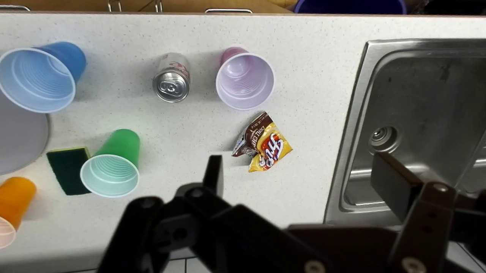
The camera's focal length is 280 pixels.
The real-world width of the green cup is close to five inches.
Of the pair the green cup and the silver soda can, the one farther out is the green cup.
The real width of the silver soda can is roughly two inches.
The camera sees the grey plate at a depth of twenty-one inches.
